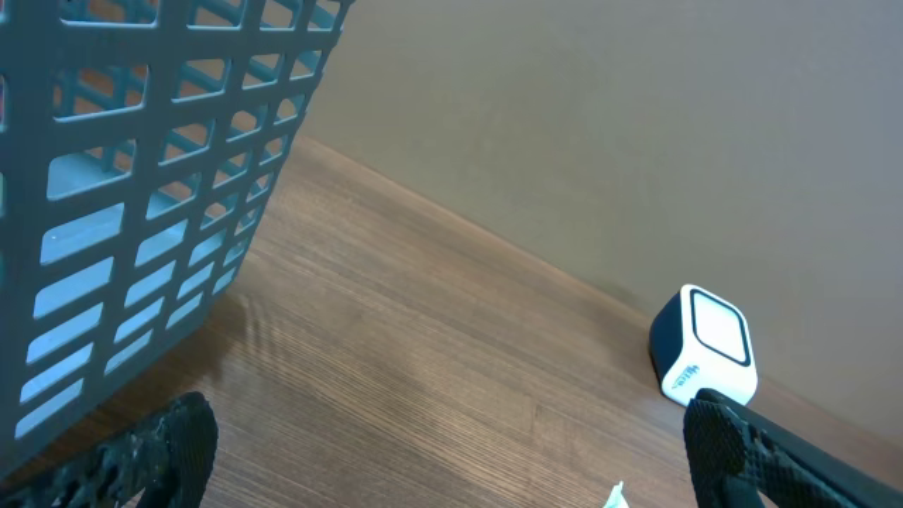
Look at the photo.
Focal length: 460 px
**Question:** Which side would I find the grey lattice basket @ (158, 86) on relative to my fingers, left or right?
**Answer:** left

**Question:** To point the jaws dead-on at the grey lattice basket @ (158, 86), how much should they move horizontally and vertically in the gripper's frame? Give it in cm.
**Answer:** 8.3 centimetres left and 5.8 centimetres up

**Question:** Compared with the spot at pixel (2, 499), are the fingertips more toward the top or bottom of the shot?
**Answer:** top

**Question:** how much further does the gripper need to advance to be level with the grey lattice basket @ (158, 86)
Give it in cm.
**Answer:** around 6.6 centimetres

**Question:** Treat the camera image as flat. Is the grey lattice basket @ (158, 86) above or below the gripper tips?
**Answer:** above

